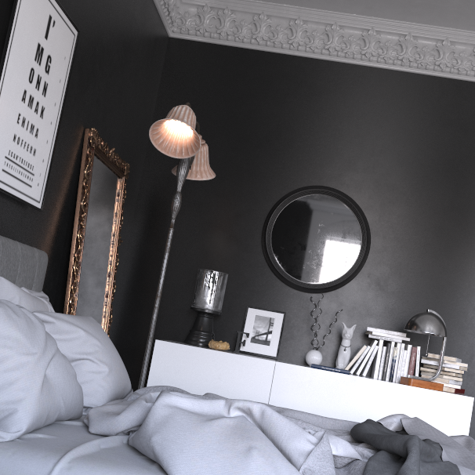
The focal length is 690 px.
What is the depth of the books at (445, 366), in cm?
551.4
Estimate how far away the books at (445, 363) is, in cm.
553.7
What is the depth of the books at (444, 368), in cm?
550.6
